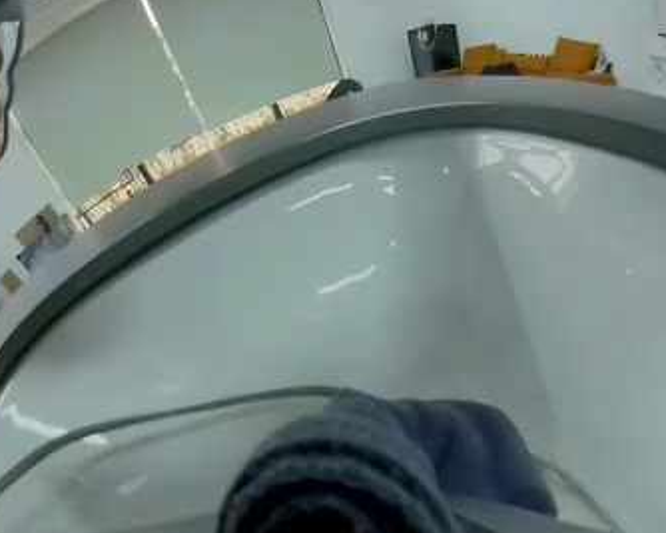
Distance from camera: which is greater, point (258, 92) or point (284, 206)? point (258, 92)
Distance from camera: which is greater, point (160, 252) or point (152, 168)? point (152, 168)
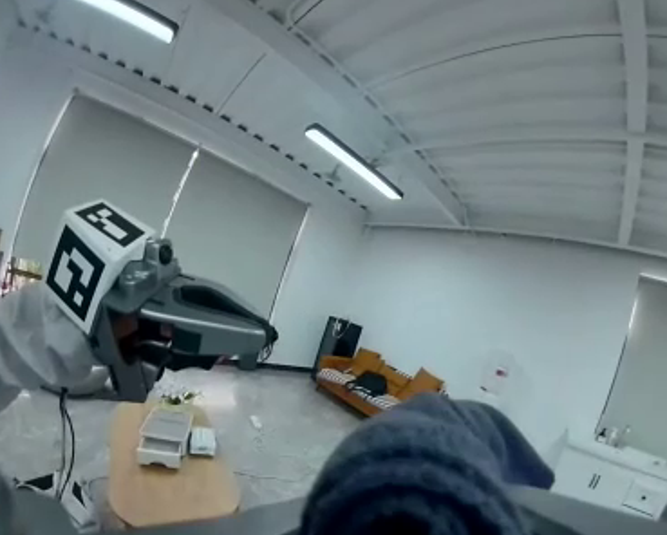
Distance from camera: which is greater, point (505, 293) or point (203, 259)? point (203, 259)
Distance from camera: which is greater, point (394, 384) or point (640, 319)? point (394, 384)
